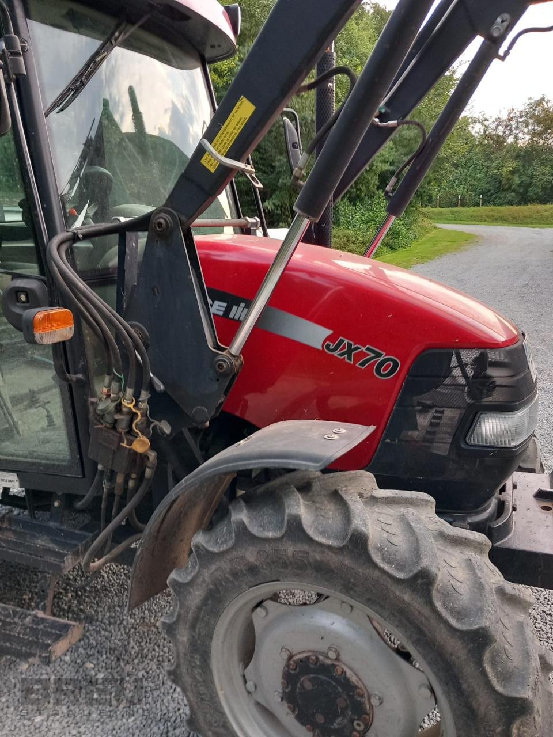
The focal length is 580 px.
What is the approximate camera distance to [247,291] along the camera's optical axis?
203cm

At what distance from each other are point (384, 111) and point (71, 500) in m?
2.06

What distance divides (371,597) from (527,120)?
54.9 meters

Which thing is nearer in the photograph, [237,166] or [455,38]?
[237,166]

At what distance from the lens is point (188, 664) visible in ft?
5.79

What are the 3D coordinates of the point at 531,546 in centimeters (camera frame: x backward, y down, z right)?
(-191, 58, 84)

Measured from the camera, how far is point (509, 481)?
87.6 inches

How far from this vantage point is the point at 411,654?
5.30 feet

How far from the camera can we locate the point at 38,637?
2047mm

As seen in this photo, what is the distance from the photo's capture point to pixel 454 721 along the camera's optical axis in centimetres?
149

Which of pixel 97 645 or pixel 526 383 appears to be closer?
pixel 526 383

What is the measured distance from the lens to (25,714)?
2150 mm

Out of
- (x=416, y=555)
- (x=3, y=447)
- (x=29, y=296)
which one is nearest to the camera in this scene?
(x=416, y=555)

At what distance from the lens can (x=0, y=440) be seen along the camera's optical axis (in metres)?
2.30

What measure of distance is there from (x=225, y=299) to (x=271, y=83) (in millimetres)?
730

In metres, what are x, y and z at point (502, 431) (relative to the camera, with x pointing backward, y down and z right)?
(-1.91, 0.21, 0.74)

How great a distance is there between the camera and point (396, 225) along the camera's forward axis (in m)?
20.0

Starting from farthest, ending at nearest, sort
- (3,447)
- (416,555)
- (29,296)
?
(3,447) > (29,296) > (416,555)

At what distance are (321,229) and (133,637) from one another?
2.57 m

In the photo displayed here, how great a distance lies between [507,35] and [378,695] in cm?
211

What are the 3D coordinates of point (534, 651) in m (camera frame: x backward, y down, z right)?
(-1.47, 0.71, 0.65)

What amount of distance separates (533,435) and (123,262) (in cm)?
165
